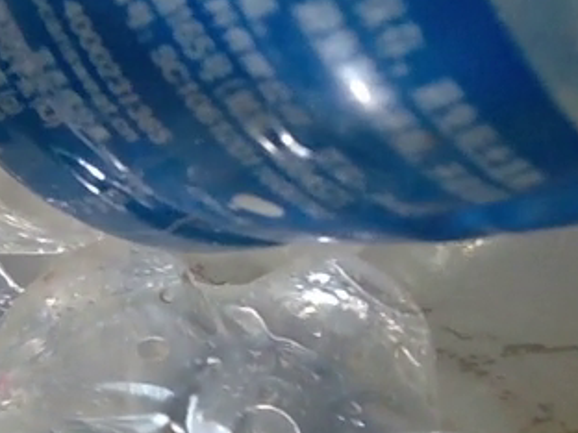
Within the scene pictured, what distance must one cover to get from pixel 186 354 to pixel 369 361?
24 mm

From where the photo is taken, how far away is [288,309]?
0.093m

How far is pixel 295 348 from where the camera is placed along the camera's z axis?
0.088 meters

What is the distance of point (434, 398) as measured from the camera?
96 mm

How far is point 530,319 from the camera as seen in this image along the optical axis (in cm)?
8.9

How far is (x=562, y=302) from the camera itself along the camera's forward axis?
8.6 centimetres

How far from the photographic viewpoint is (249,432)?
0.078m

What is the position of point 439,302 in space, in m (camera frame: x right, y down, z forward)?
(0.019, 0.011, 0.097)

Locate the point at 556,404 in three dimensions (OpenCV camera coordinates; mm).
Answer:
(31, 22, 89)

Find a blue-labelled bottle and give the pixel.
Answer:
(314,10)

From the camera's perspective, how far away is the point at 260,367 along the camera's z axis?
8.4cm

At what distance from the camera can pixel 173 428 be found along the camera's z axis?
7.7 centimetres
